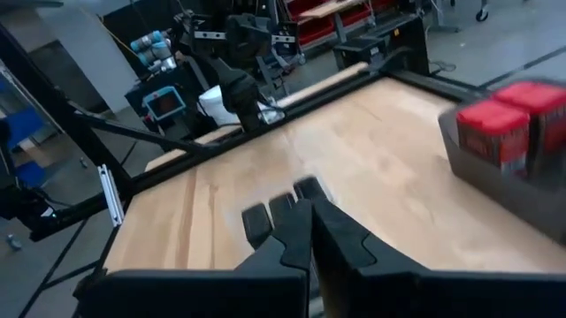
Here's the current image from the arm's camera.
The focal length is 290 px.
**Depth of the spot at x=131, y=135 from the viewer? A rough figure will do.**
The camera is 67 cm from the spot at x=131, y=135.

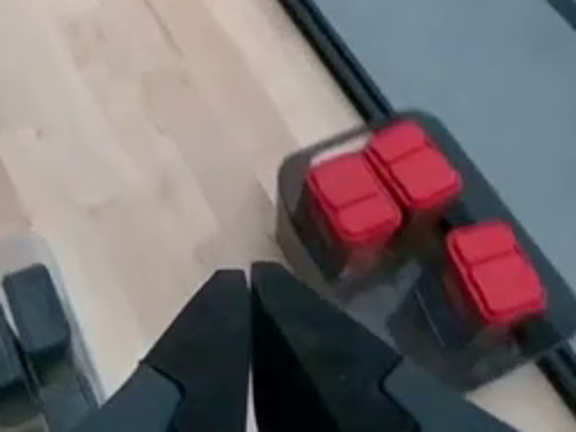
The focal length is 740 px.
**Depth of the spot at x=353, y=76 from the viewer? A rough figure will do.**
The camera is 67 cm from the spot at x=353, y=76.

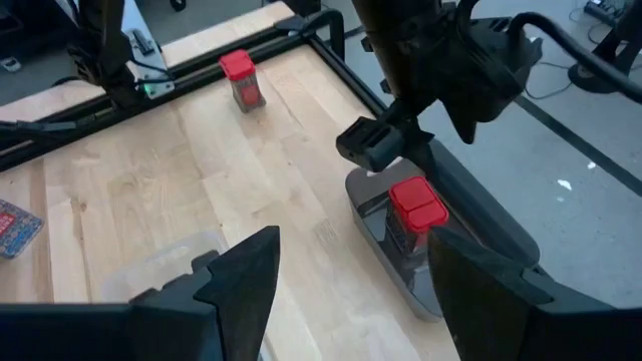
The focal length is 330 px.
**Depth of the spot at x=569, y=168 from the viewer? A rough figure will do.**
The camera is 141 cm from the spot at x=569, y=168.

